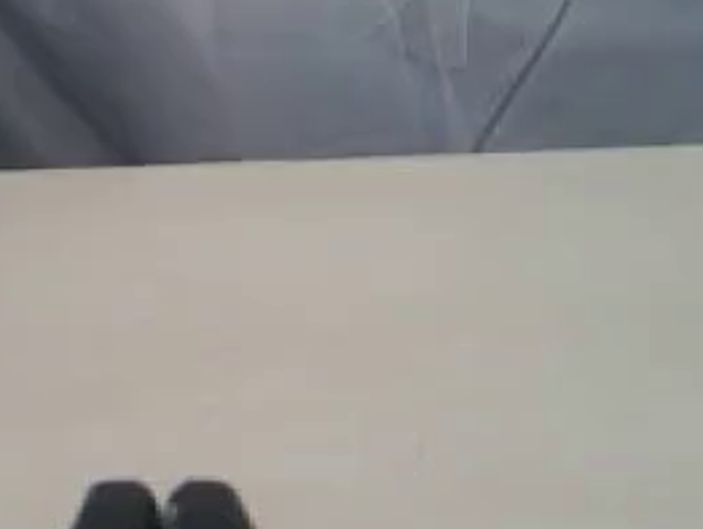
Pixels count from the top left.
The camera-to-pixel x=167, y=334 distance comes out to 54.6 cm.
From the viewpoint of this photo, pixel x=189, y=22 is 81.7 cm away.
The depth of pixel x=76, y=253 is 60.7 cm.
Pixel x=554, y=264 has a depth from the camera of 60.2 cm.
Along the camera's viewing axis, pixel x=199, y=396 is 50.5 cm out.
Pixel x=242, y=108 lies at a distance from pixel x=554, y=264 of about 30.8 cm.
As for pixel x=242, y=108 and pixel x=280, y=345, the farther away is pixel x=242, y=108.
